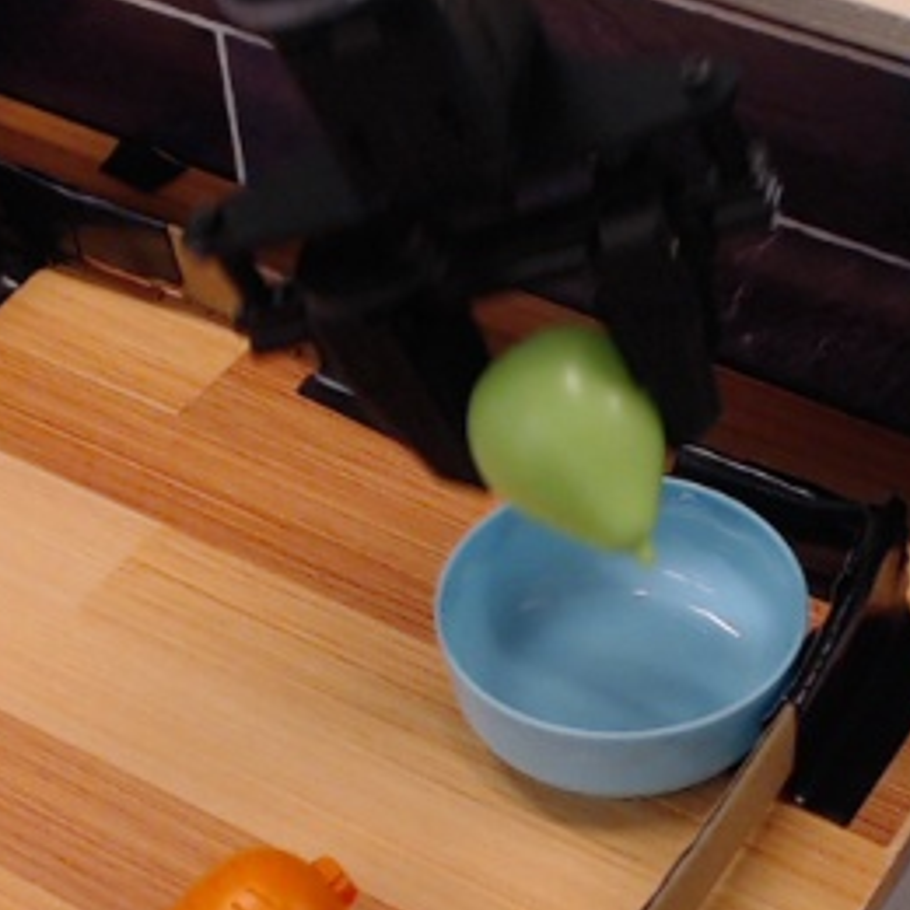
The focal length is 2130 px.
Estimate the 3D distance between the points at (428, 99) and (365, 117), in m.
0.011
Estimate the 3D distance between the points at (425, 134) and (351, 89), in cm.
1.4
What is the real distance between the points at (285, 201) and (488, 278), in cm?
3.8
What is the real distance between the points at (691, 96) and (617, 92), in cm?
1.5
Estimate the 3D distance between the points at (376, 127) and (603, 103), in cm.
3.9
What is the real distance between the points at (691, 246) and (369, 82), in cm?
6.3
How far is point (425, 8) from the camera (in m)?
0.329
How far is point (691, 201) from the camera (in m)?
0.361
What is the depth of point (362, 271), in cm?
38.2
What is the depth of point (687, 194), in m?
0.362
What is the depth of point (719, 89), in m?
0.347
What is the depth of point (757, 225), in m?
0.363
